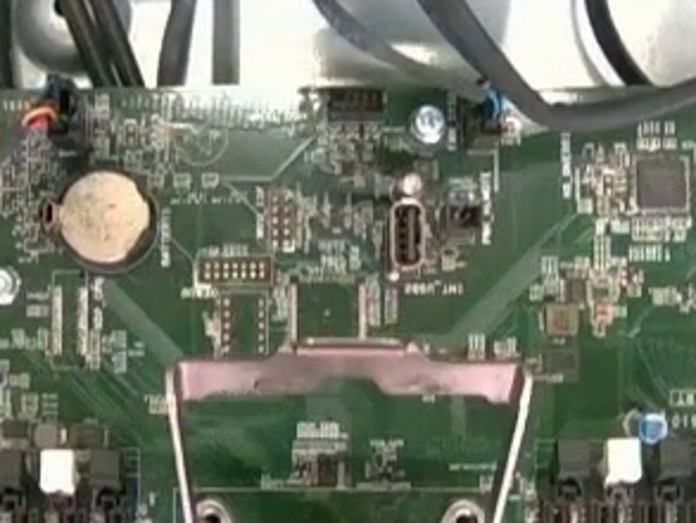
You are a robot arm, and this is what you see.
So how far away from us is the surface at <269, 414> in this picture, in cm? 20.4 cm
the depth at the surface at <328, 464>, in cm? 20.3 cm
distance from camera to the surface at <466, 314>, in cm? 20.9 cm
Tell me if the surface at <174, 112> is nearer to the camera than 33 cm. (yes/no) Yes
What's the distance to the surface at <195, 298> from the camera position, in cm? 20.7 cm
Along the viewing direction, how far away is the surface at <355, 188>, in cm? 21.2 cm
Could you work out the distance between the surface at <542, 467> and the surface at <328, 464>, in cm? 4.6 cm
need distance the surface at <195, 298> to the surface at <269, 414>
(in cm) 3.0 cm
